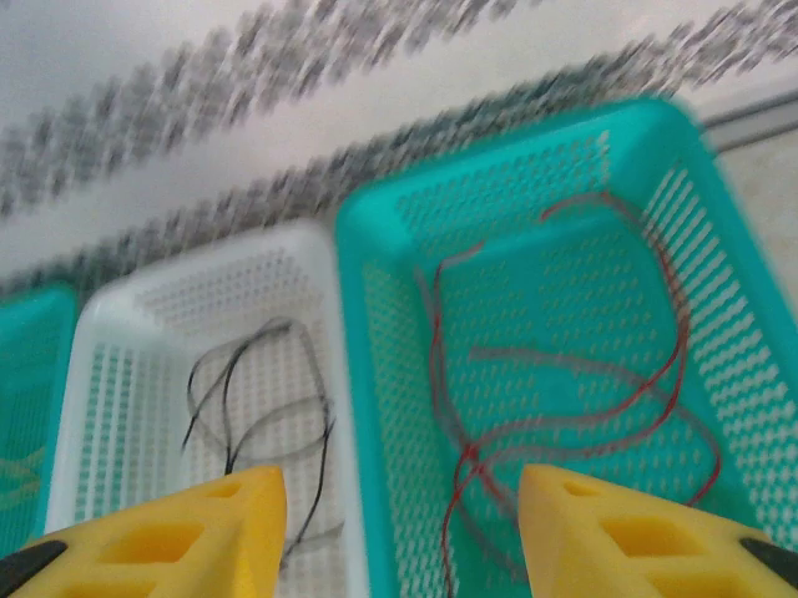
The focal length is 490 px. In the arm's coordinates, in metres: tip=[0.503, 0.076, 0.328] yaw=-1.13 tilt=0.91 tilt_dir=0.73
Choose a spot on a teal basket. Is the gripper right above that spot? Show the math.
Teal basket: at (571, 285)
Where the gripper would land: (544, 508)
Gap right in the image ≈ 0.042 m
Gap up in the image ≈ 0.171 m
Image right, in the arm's axes = (cos(yaw), sin(yaw)) = (cos(-1.13), sin(-1.13)) = (0.427, -0.904)
Image up, in the arm's axes = (-sin(yaw), cos(yaw)) = (0.904, 0.427)
Move = gap right × image right + gap up × image up = 0.042 × (0.427, -0.904) + 0.171 × (0.904, 0.427) = (0.173, 0.035) m
New position = tip + move = (0.503, 0.076) + (0.173, 0.035) = (0.676, 0.111) m
Distance to move = √(0.173² + 0.035²) = 0.177 m
Lined up (within 0.02 m)? 0.177 ≥ 0.02, so no
